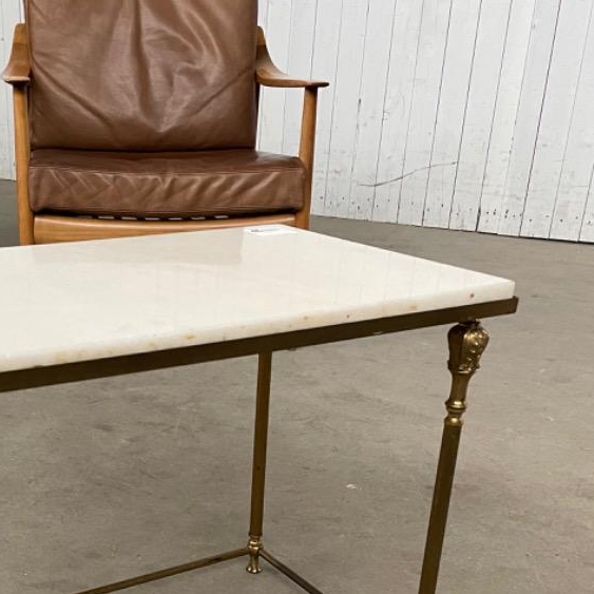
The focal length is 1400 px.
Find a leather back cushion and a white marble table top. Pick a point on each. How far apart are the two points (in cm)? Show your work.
Leather back cushion: pixel (140, 55), depth ≈ 309.6 cm
White marble table top: pixel (127, 298), depth ≈ 143.3 cm
Gap in the image plane ≈ 76.1 cm
Depth gap = 309.6 - 143.3 = 166.3 cm
Straight-line distance = sqrt(gap in the image plane^2 + depth gap^2) = sqrt(76.1^2 + 166.3^2) = 182.9 cm
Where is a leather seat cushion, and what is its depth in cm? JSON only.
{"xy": [166, 184], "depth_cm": 271.1}
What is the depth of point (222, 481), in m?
2.236
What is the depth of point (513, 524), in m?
2.082
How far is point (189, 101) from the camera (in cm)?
308.7
